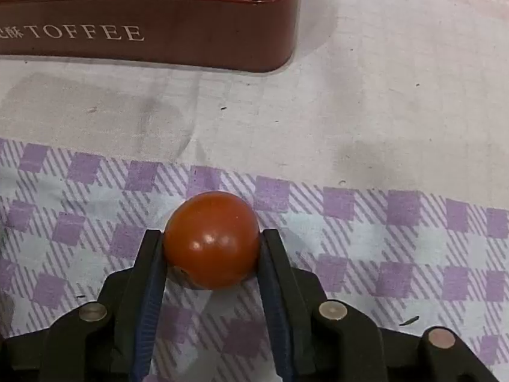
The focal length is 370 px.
the red tomato distance from lens - 10 centimeters
the red tomato_width - 3 centimeters
